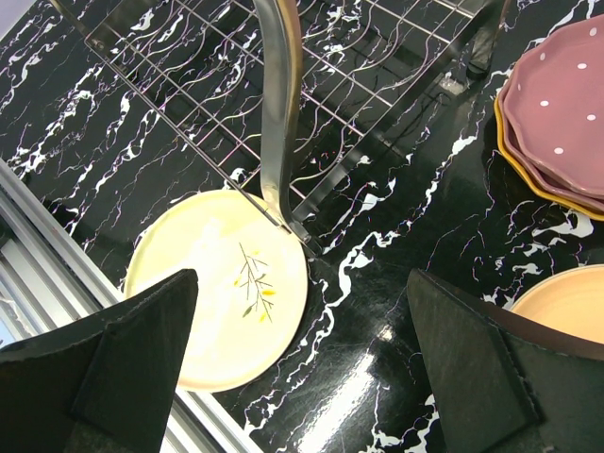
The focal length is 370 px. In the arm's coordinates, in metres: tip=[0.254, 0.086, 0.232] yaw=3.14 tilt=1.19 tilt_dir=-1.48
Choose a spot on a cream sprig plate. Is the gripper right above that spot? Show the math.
Cream sprig plate: at (222, 293)
Where the gripper would land: (356, 319)
Error right in the picture ≈ -0.139 m
Error up in the picture ≈ 0.030 m
Picture right, in the arm's axes = (cos(yaw), sin(yaw)) = (cos(3.14), sin(3.14)) = (-1.000, 0.002)
Picture up, in the arm's axes = (-sin(yaw), cos(yaw)) = (-0.002, -1.000)
Move = error right × picture right + error up × picture up = -0.139 × (-1.000, 0.002) + 0.030 × (-0.002, -1.000) = (0.139, -0.030) m
Goal = tip + move = (0.254, 0.086) + (0.139, -0.030) = (0.393, 0.056) m
Length of the move = √(0.139² + (-0.030)²) = 0.142 m
Lined up (within 0.02 m)? 0.142 ≥ 0.02, so no
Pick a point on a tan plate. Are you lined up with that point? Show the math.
Tan plate: at (566, 302)
Where the gripper would land: (356, 319)
Error right in the picture ≈ 0.175 m
Error up in the picture ≈ 0.007 m
Picture right, in the arm's axes = (cos(yaw), sin(yaw)) = (cos(3.14), sin(3.14)) = (-1.000, 0.002)
Picture up, in the arm's axes = (-sin(yaw), cos(yaw)) = (-0.002, -1.000)
Move = error right × picture right + error up × picture up = 0.175 × (-1.000, 0.002) + 0.007 × (-0.002, -1.000) = (-0.175, -0.007) m
Goal = tip + move = (0.254, 0.086) + (-0.175, -0.007) = (0.079, 0.079) m
Length of the move = √((-0.175)² + (-0.007)²) = 0.175 m
Lined up (within 0.02 m)? 0.175 ≥ 0.02, so no
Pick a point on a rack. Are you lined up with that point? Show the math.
Rack: at (274, 93)
Where the gripper would land: (356, 319)
Error right in the picture ≈ -0.014 m
Error up in the picture ≈ 0.093 m
Picture right, in the arm's axes = (cos(yaw), sin(yaw)) = (cos(3.14), sin(3.14)) = (-1.000, 0.002)
Picture up, in the arm's axes = (-sin(yaw), cos(yaw)) = (-0.002, -1.000)
Move = error right × picture right + error up × picture up = -0.014 × (-1.000, 0.002) + 0.093 × (-0.002, -1.000) = (0.014, -0.093) m
Goal = tip + move = (0.254, 0.086) + (0.014, -0.093) = (0.268, -0.007) m
Length of the move = √(0.014² + (-0.093)²) = 0.094 m
Lined up (within 0.02 m)? 0.094 ≥ 0.02, so no
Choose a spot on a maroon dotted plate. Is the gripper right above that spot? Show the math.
Maroon dotted plate: at (566, 93)
Where the gripper would land: (356, 319)
Error right in the picture ≈ 0.200 m
Error up in the picture ≈ 0.186 m
Picture right, in the arm's axes = (cos(yaw), sin(yaw)) = (cos(3.14), sin(3.14)) = (-1.000, 0.002)
Picture up, in the arm's axes = (-sin(yaw), cos(yaw)) = (-0.002, -1.000)
Move = error right × picture right + error up × picture up = 0.200 × (-1.000, 0.002) + 0.186 × (-0.002, -1.000) = (-0.200, -0.186) m
Goal = tip + move = (0.254, 0.086) + (-0.200, -0.186) = (0.054, -0.100) m
Length of the move = √((-0.200)² + (-0.186)²) = 0.273 m
Lined up (within 0.02 m)? 0.273 ≥ 0.02, so no
